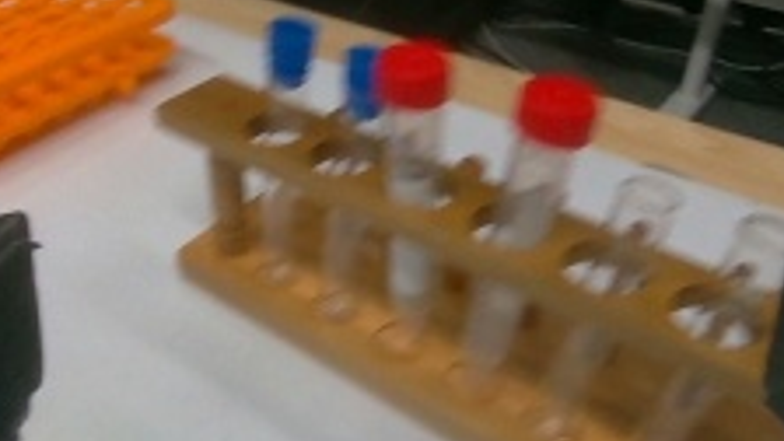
Looking at the red cap at pixel (558, 99), how wide is it? Use a full sentence. -> The real-world width of the red cap at pixel (558, 99) is close to 1.8 cm.
Of the blue cap at pixel (292, 33) and the red cap at pixel (558, 99), which has the smaller depth? Use a full sentence. -> Between the red cap at pixel (558, 99) and the blue cap at pixel (292, 33), the nearer to the camera turns out to be the red cap.
Tell me the distance between the blue cap at pixel (292, 33) and the red cap at pixel (558, 99). Use a full sentence. -> distance from the blue cap at pixel (292, 33) to the red cap at pixel (558, 99) is roughly 8.9 cm
